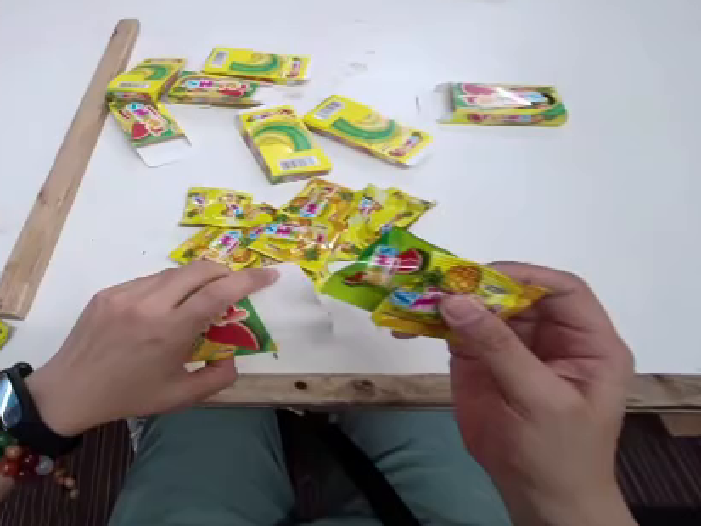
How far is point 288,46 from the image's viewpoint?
0.602 meters

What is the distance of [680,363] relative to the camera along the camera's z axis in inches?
19.32

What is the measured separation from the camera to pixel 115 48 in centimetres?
54.1

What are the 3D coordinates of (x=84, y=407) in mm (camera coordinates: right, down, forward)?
(-136, 103, 280)

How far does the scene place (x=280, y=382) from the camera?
15.39 inches

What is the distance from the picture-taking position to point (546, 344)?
29.2cm

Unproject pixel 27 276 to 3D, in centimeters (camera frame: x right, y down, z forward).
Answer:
(-25.0, 2.5, 39.0)

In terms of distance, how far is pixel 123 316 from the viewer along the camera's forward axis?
0.941ft

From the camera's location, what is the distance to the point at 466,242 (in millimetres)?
503

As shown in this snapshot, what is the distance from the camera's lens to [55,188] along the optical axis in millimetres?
435

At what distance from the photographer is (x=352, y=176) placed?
1.661 ft

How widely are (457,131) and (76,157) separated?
368mm

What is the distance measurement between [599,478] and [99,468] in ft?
1.118

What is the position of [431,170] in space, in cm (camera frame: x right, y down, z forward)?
(7.2, -11.2, 52.7)

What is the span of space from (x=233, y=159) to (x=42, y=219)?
0.644ft
